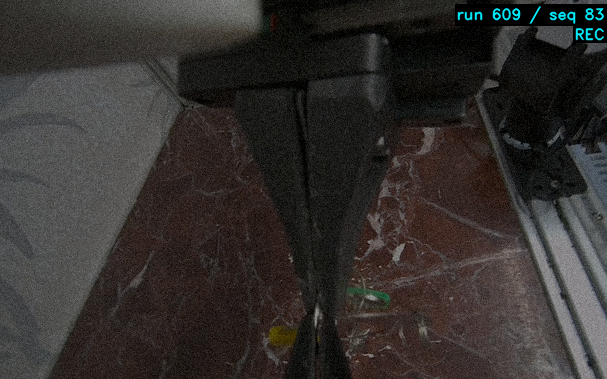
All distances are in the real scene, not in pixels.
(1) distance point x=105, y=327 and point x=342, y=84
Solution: ~0.570 m
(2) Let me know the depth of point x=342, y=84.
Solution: ~0.067 m
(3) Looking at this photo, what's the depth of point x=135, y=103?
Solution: ~0.671 m
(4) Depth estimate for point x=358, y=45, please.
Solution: ~0.065 m
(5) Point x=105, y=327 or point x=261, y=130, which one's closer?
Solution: point x=261, y=130
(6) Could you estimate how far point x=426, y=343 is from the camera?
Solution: ~0.284 m
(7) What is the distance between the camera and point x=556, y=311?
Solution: ~0.265 m
